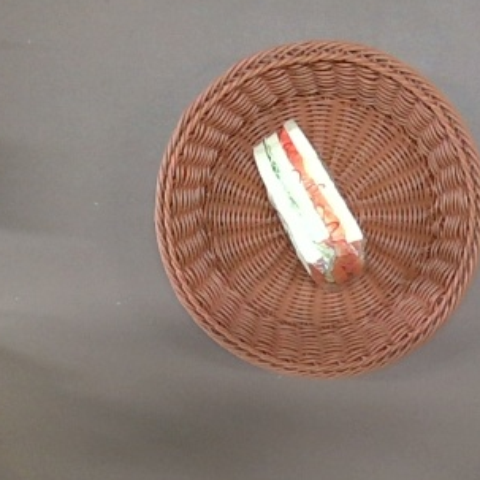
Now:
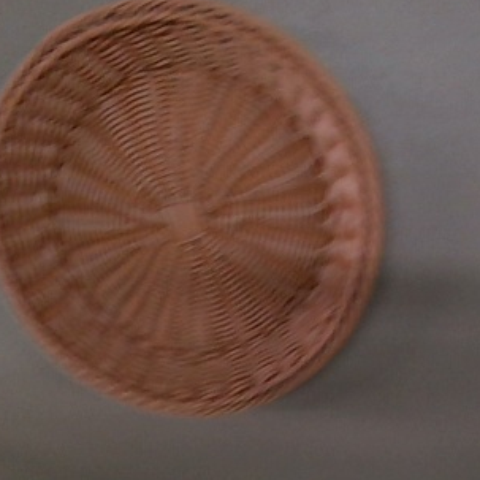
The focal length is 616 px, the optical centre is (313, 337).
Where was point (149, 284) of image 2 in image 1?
[279, 268]
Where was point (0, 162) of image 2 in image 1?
[180, 159]
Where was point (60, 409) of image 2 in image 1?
[183, 375]
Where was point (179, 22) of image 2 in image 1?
[343, 62]
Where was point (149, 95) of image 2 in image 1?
[299, 115]
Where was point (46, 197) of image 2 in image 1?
[202, 191]
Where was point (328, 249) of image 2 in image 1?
[432, 247]
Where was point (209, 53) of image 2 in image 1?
[357, 86]
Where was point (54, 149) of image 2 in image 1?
[215, 153]
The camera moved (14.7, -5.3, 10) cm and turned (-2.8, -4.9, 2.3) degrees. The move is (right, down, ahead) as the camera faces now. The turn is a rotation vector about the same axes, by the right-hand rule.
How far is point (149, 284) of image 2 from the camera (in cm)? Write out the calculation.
In image 1: (279, 268)
Lens distortion: small
With the camera's turn undone = (279, 268) rotated by (2.8, 4.9, -2.3) degrees = (328, 238)
Disparity in x = 328 - 149 = 179 px
Pixels from centre = 328 - 313 = 15 px
Depth = (focal length * move right - pixels from centre * move ahead) / disparity = (616 * 14.7 - 15 * 10) / 179 = (9055.2 - 150) / 179 = 8905.2 / 179 = 49.7 cm
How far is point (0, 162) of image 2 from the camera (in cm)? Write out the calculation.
In image 1: (180, 159)
Lens distortion: small
With the camera's turn undone = (180, 159) rotated by (2.8, 4.9, -2.3) degrees = (225, 133)
Disparity in x = 225 - 0 = 225 px
Pixels from centre = 225 - 313 = -88 px
Depth = (focal length * move right - pixels from centre * move ahead) / disparity = (616 * 14.7 - (-88) * 10) / 225 = (9055.2 - (-880)) / 225 = 9935.2 / 225 = 44.2 cm
